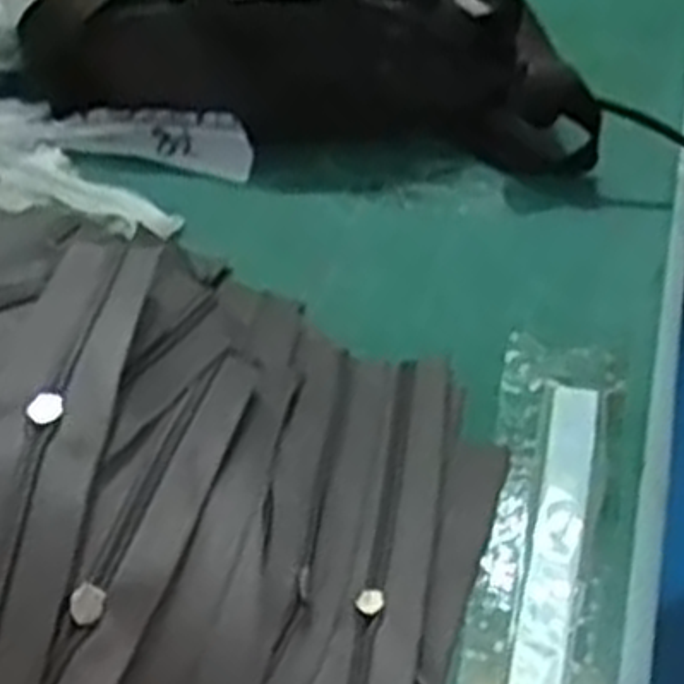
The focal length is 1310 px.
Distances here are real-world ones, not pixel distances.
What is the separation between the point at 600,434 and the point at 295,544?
15.0cm

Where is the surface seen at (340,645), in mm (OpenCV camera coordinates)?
(-1, 109, 465)

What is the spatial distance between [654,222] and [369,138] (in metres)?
0.16

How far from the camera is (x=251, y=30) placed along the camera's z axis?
70.0 centimetres

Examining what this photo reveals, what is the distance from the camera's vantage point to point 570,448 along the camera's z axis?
0.55 m

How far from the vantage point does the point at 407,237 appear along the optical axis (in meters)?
0.65

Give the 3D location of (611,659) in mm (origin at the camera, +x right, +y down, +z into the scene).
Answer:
(99, 117, 475)

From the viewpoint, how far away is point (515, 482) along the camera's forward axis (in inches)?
21.22

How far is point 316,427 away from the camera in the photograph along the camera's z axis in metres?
0.54

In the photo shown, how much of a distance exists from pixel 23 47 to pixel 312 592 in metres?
0.40

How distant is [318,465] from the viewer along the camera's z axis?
1.699 ft

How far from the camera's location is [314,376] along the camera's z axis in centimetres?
57.1

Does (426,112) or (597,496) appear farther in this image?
(426,112)

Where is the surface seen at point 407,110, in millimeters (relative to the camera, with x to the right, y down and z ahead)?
(35, -125, 709)

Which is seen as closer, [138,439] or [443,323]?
[138,439]

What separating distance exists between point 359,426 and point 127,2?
0.978 ft

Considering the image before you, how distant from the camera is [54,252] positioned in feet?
1.69

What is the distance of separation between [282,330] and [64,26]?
237mm

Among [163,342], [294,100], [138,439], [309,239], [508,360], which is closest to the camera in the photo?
[138,439]

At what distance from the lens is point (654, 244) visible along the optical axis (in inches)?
25.42

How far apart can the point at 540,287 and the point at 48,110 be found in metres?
0.30

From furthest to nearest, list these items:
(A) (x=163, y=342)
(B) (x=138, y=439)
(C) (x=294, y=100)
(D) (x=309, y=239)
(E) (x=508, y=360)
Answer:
(C) (x=294, y=100) > (D) (x=309, y=239) > (E) (x=508, y=360) > (A) (x=163, y=342) > (B) (x=138, y=439)
